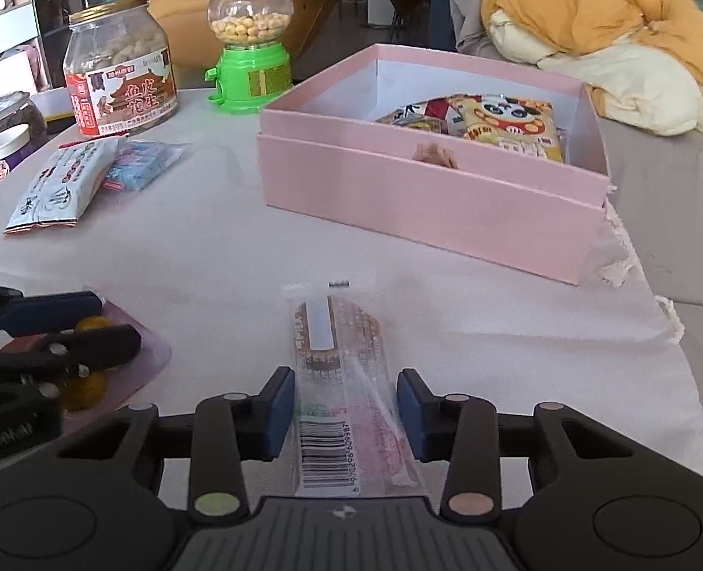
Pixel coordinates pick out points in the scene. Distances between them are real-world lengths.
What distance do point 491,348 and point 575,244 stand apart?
0.239 feet

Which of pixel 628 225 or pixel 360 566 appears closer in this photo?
pixel 360 566

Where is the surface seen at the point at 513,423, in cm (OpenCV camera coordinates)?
(3.5, 3.0, 8.6)

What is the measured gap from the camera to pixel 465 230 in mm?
224

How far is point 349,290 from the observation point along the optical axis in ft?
0.71

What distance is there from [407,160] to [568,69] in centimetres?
74.5

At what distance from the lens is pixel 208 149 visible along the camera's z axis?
13.27 inches

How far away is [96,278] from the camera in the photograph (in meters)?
0.22

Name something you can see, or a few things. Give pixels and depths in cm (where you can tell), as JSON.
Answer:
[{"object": "pack", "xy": [148, 354], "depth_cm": 18.3}, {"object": "long clear biscuit packet", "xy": [339, 337]}, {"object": "open pink box", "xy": [425, 208], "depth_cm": 22.6}]

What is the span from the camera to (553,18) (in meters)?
0.72

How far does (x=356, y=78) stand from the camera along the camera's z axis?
0.34m

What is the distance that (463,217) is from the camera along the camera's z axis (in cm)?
21.9

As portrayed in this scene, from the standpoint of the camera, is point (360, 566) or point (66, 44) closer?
point (360, 566)

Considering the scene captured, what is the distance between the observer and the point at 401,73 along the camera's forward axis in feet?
1.18

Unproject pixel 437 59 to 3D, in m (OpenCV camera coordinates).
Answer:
(0.077, -0.200, 0.341)

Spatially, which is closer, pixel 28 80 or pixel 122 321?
pixel 122 321

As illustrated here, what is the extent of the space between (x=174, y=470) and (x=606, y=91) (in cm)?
81.0

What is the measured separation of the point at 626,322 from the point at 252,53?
385 mm
